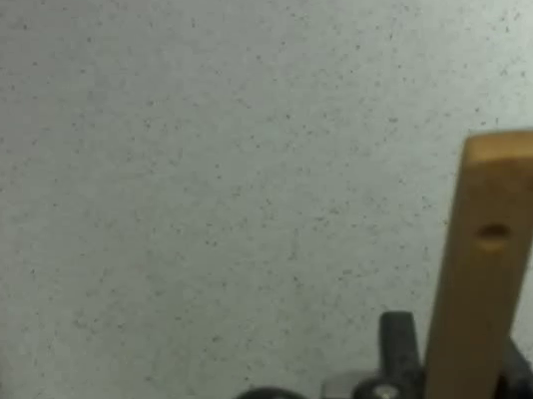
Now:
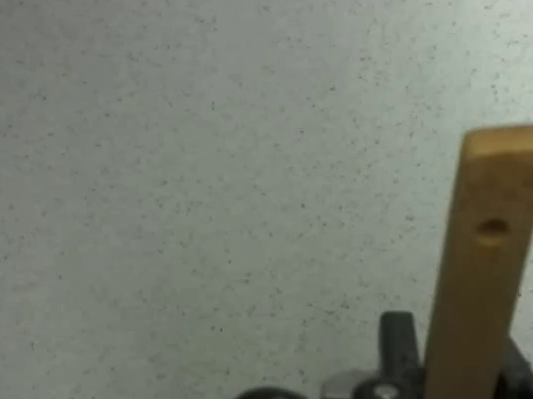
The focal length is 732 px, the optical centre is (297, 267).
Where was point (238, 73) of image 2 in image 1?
out of view
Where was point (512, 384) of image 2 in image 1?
on the gripper
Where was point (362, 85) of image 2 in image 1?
out of view
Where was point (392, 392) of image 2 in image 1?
on the gripper
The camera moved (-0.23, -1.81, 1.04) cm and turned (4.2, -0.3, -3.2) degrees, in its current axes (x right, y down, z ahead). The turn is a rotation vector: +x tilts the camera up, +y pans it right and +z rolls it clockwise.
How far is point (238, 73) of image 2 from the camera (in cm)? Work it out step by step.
Match in image 1: out of view, so can't triangulate
Depth by eye ~ 37.8 cm
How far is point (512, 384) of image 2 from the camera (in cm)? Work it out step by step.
Match in image 1: it moves with the camera, so can't triangulate
Depth by eye ~ 13.3 cm
